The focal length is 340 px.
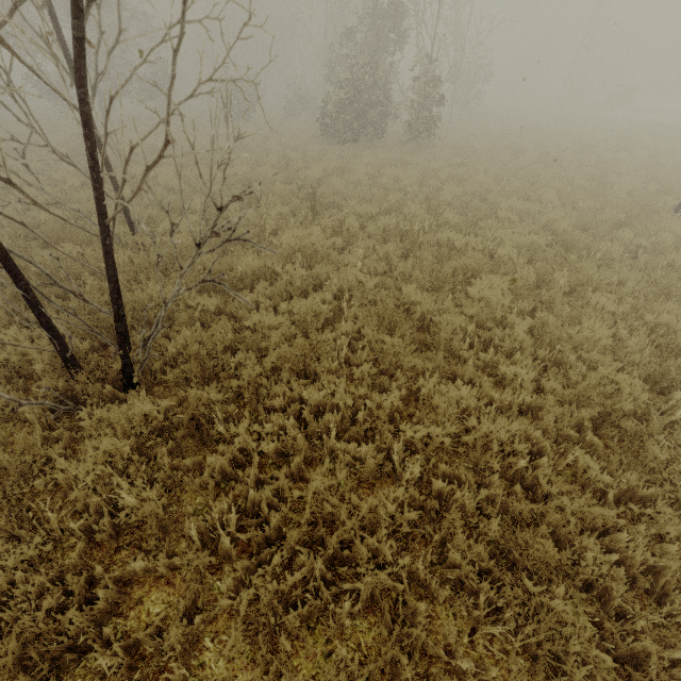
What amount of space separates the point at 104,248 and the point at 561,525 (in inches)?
207

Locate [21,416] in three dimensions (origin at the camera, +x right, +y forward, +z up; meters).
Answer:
(-3.75, 4.01, -0.90)

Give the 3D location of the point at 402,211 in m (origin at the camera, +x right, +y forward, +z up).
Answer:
(1.66, 9.07, 3.44)

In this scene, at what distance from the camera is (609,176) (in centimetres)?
1205

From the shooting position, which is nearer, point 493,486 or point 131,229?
point 493,486

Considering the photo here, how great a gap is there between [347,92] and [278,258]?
14.4 m

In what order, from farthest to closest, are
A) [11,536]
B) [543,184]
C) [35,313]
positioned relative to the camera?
[543,184], [35,313], [11,536]

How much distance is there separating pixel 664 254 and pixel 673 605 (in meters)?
7.40

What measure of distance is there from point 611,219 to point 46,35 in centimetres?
1004

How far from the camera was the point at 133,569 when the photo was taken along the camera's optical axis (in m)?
2.82

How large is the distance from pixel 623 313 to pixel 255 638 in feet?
22.0

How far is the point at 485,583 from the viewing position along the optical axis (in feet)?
8.21

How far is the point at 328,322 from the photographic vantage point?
5.73m

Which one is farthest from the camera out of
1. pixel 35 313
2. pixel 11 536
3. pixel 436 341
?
pixel 436 341

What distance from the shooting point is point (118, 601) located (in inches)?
102

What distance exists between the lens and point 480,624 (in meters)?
2.55

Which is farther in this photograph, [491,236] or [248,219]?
[248,219]

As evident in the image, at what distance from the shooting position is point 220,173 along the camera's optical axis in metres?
12.1

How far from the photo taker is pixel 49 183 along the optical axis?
1146cm

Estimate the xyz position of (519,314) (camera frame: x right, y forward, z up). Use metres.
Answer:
(3.02, 5.73, 0.44)

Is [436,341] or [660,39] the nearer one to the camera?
[436,341]

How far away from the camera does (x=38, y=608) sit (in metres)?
2.55
